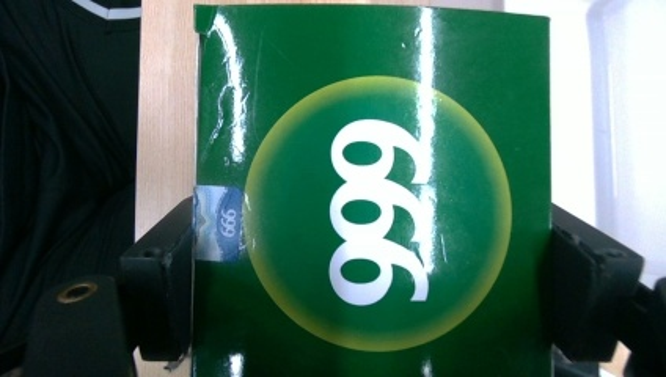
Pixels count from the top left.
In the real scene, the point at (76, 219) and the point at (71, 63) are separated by 16 centimeters, point to point.
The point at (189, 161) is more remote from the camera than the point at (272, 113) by 18 centimeters.
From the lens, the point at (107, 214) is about 36 centimeters away.
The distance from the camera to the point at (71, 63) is 34 centimeters.
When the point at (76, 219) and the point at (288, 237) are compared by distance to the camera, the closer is the point at (288, 237).
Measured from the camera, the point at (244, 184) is 7 centimeters away.
